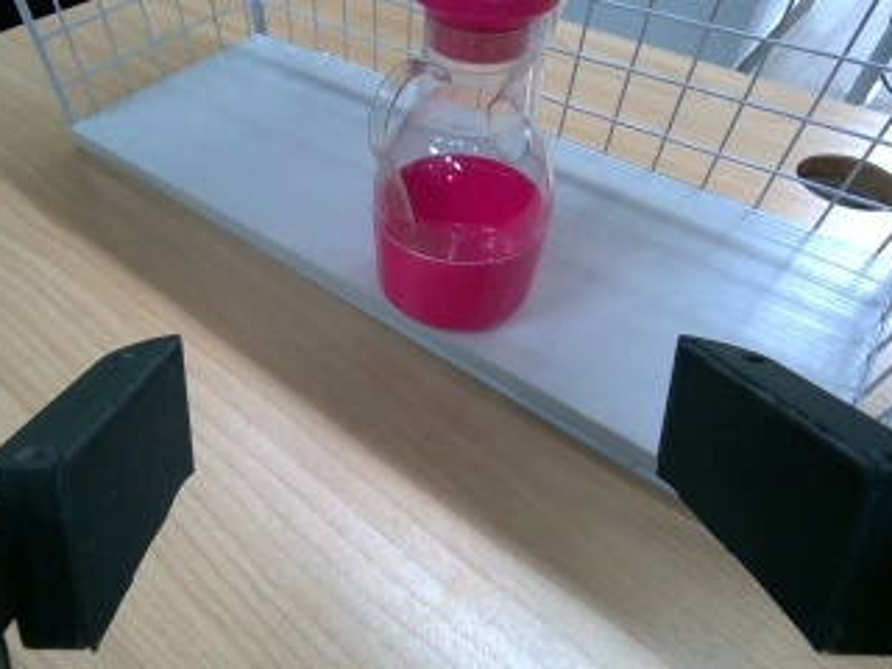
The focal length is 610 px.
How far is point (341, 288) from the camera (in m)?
0.261
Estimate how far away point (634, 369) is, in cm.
22.3
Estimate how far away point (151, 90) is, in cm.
36.9
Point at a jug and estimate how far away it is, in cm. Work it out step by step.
Position in the image: (461, 182)
Edge pixels: (378, 160), (551, 167)
Apparent size = √((551 − 378)² + (167 − 160)²) = 173 px
True size ≈ 5.8 cm
Distance from the camera = focal length × true size / apparent size = 610 × 5.8 / 173 = 20.5 cm
